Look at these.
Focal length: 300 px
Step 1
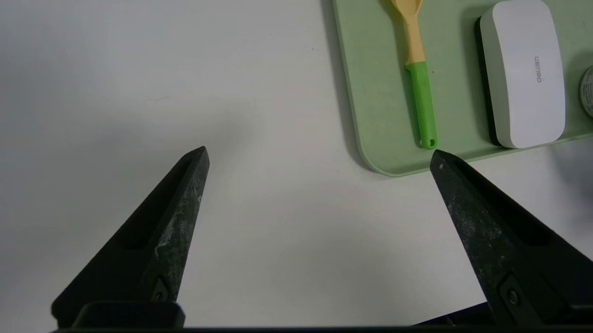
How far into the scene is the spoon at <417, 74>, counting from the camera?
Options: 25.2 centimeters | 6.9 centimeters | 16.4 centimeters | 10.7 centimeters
25.2 centimeters
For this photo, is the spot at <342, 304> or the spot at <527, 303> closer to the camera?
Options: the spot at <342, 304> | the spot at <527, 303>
the spot at <527, 303>
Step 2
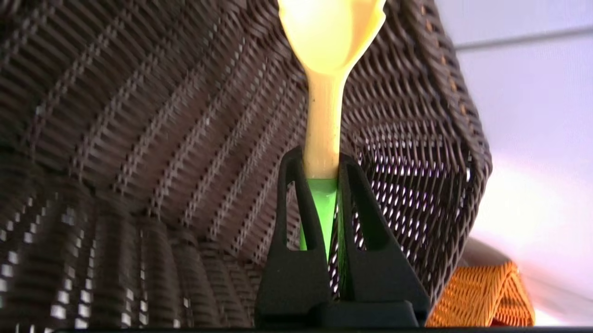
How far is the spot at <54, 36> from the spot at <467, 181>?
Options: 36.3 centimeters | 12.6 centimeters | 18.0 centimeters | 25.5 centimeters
25.5 centimeters
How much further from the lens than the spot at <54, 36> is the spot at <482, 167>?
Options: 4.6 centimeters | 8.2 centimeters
8.2 centimeters
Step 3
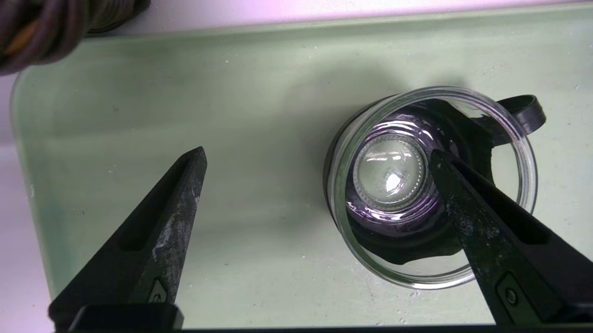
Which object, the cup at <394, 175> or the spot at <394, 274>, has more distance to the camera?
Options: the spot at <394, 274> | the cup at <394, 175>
the cup at <394, 175>
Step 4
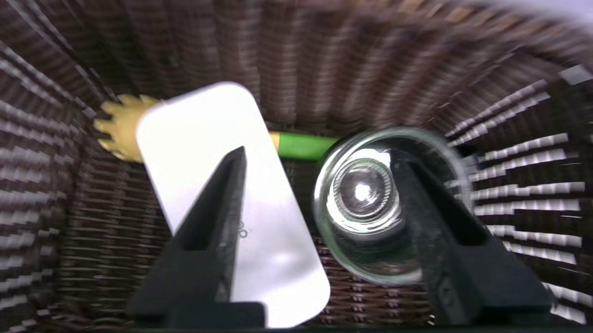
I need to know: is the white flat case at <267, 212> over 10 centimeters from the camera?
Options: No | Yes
Yes
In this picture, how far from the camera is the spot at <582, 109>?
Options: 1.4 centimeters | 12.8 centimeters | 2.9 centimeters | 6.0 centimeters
12.8 centimeters
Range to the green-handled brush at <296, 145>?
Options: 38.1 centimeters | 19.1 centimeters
19.1 centimeters
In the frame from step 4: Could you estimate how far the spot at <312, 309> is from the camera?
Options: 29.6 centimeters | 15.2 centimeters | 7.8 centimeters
15.2 centimeters
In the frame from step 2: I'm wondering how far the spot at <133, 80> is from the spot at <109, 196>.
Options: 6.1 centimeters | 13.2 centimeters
6.1 centimeters
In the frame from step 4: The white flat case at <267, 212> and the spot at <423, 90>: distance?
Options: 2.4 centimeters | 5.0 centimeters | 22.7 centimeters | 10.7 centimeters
10.7 centimeters
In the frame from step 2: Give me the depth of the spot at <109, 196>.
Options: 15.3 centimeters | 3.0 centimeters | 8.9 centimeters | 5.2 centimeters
15.3 centimeters
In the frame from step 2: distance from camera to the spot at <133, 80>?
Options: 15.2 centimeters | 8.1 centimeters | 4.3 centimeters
15.2 centimeters
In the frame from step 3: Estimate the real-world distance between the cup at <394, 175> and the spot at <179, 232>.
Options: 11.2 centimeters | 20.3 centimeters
11.2 centimeters
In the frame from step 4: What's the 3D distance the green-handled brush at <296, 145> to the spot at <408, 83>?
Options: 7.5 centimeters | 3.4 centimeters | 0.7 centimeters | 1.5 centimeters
7.5 centimeters
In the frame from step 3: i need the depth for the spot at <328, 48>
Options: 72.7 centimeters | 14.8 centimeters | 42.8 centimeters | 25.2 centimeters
14.8 centimeters
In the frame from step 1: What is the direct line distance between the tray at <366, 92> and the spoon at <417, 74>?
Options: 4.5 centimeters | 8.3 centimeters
4.5 centimeters
